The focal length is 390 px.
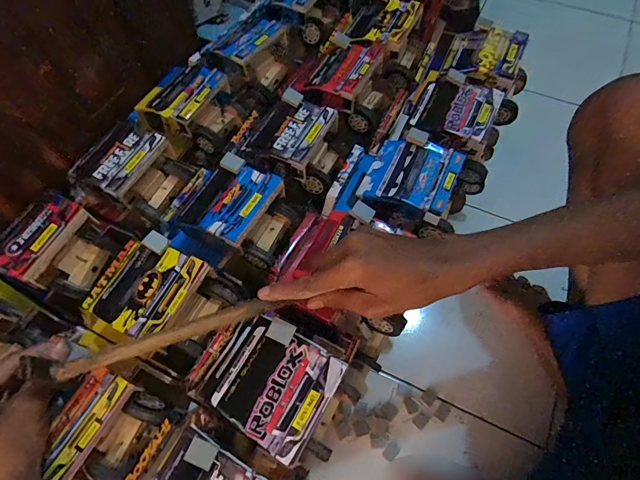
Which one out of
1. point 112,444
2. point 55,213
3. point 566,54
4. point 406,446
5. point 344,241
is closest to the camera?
point 344,241

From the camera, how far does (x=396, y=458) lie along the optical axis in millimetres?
610

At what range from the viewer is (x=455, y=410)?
0.644 meters

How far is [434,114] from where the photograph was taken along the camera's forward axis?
0.520 metres

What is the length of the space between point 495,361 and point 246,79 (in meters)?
0.625

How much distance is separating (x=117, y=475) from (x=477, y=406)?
0.535 m

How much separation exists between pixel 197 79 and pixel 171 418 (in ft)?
1.455

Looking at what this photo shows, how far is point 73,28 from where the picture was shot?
0.536 m

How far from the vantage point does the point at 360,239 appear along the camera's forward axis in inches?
13.48

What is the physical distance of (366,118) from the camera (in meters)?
0.567

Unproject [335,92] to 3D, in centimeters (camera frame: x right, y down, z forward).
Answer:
(2.2, -20.2, 53.2)

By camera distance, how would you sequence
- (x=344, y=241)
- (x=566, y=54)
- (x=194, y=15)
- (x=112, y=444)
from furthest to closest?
(x=566, y=54), (x=194, y=15), (x=112, y=444), (x=344, y=241)

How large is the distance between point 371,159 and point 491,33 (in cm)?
25.6

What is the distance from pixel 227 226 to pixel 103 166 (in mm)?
191

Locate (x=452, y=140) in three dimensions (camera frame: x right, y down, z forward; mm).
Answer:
(171, -129, 501)

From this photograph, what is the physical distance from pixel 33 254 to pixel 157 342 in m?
0.206

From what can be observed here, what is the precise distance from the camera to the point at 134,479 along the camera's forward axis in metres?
0.374

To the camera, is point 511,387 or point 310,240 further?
point 511,387

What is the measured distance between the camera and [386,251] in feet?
1.120

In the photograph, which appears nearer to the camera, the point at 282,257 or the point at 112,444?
the point at 112,444

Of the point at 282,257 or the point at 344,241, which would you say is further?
the point at 282,257

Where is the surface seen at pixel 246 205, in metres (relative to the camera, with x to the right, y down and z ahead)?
(-0.083, -0.040, 0.442)

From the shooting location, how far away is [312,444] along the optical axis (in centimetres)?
38.9
